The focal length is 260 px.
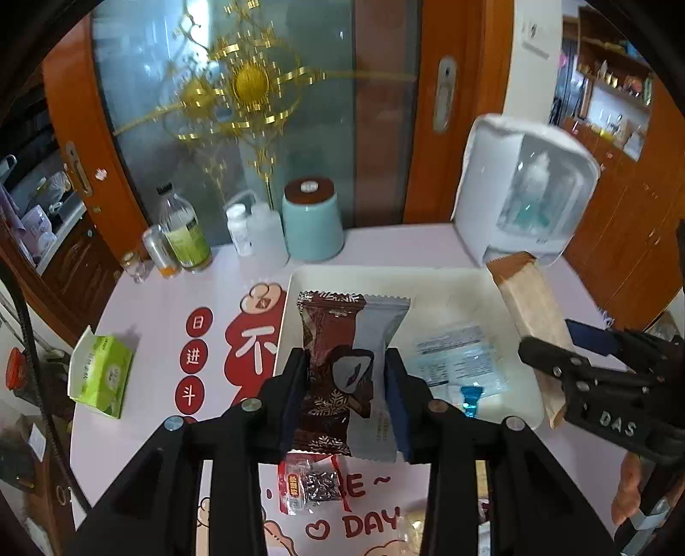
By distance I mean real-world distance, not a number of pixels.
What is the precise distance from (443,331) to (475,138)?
0.356 m

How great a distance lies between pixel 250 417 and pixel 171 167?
0.561 m

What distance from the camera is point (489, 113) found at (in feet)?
1.229

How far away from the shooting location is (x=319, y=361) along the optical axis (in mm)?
110

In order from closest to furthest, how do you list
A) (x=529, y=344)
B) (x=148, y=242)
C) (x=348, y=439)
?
(x=348, y=439)
(x=529, y=344)
(x=148, y=242)

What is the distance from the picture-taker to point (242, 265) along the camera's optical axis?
503mm

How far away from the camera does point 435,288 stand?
393 mm

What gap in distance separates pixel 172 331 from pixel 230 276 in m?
0.158

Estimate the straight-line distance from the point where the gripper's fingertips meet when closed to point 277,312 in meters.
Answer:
0.318

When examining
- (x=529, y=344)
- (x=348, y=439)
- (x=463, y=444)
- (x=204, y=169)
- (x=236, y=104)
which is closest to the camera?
(x=463, y=444)

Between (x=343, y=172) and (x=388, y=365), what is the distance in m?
0.499

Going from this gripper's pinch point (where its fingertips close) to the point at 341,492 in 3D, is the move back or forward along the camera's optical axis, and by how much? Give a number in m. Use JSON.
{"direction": "forward", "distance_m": 0.113}

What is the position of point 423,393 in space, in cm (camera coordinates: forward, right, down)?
(8.3, 2.9, 3.6)

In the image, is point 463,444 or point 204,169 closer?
point 463,444

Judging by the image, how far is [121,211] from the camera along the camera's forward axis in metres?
0.427

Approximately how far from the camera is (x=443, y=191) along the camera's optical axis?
540 mm

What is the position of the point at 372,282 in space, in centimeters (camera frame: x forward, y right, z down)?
(38.9, 4.8, -1.1)

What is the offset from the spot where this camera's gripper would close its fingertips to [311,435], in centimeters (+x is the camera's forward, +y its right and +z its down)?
(-3.2, -1.2, 2.7)

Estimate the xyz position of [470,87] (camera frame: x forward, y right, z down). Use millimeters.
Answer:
(343, 247, -387)

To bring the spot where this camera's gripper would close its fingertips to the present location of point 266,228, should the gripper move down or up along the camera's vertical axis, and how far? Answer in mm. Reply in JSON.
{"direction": "up", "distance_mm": 139}

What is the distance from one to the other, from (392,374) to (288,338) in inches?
9.50

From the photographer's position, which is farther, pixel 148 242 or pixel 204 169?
pixel 204 169

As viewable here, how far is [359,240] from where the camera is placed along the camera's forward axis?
0.542m

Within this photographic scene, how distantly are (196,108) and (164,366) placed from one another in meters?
0.462

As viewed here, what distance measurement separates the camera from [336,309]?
0.118 m

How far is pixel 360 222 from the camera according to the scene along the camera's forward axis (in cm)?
62.0
